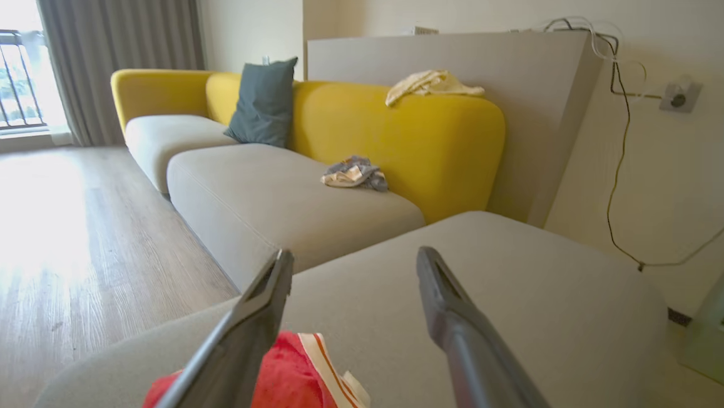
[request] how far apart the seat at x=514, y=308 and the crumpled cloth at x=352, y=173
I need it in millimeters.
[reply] 589
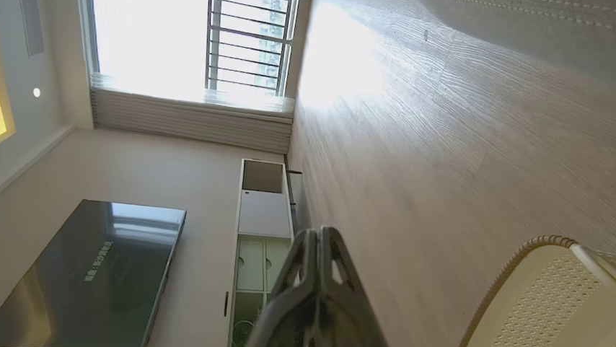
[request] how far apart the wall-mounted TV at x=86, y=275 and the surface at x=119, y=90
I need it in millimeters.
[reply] 1916
